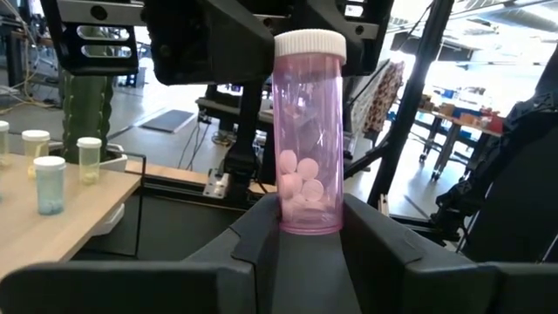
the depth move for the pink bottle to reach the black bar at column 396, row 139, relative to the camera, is farther
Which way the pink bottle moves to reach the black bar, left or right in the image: right.
